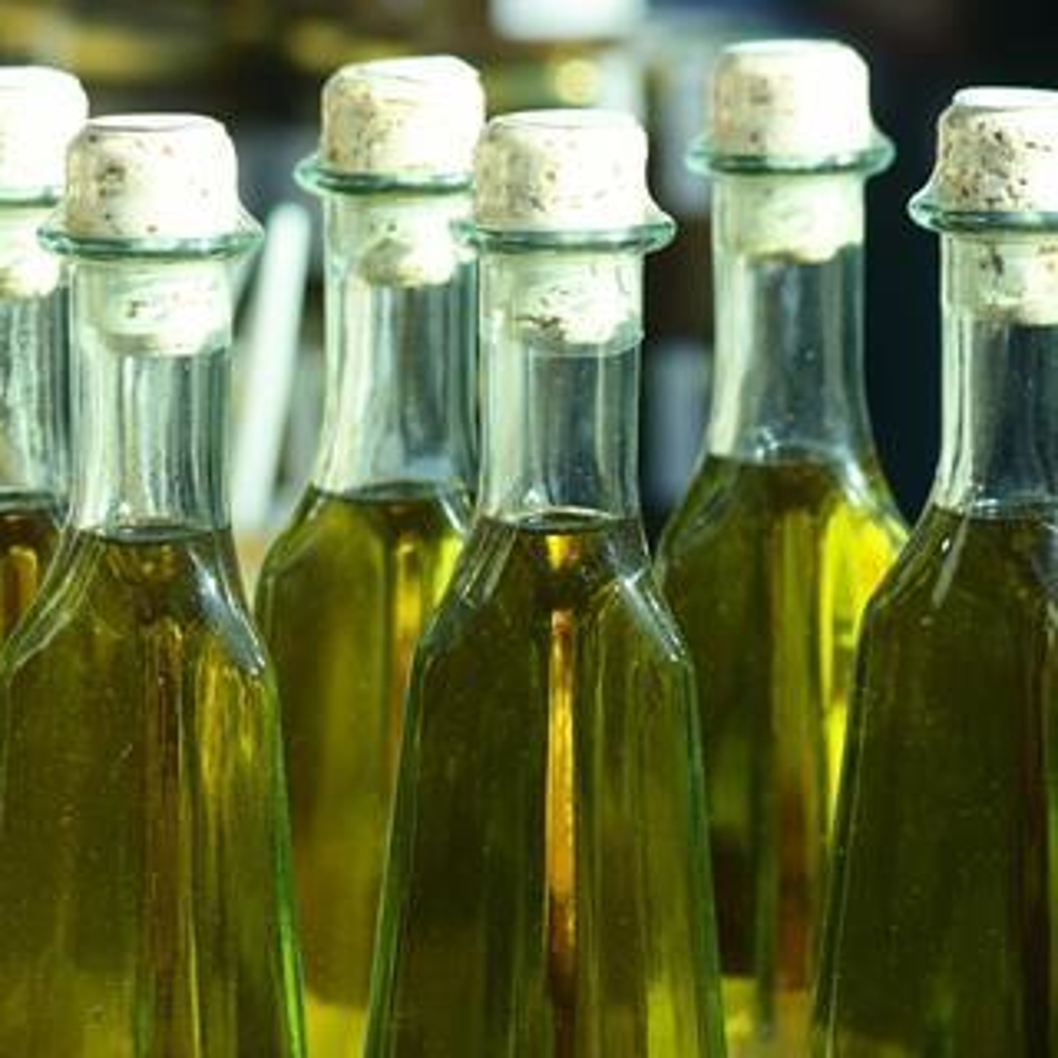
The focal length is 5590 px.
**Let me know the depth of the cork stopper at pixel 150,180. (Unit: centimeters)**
Approximately 79.9 centimeters

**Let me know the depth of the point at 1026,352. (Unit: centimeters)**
Approximately 81.9 centimeters

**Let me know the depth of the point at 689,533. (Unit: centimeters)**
Approximately 91.3 centimeters

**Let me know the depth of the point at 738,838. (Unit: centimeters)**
Approximately 90.2 centimeters

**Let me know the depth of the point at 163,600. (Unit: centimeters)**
Approximately 82.2 centimeters

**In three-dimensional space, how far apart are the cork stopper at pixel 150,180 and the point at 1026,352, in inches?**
Approximately 5.2 inches

